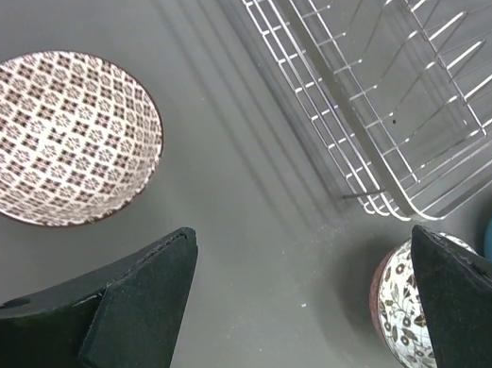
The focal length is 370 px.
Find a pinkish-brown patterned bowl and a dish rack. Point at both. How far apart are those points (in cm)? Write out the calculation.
Pinkish-brown patterned bowl: at (77, 126), depth ≈ 27.8 cm
Dish rack: at (428, 74), depth ≈ 41.6 cm
Difference in the image plane ≈ 32.5 cm
Depth difference = 41.6 − 27.8 = 13.8 cm
Distance = √(difference in the image plane² + depth difference²) = √(32.5² + 13.8²) = 35.3 cm
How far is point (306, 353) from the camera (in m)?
0.313
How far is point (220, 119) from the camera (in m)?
0.327
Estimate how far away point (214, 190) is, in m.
0.314
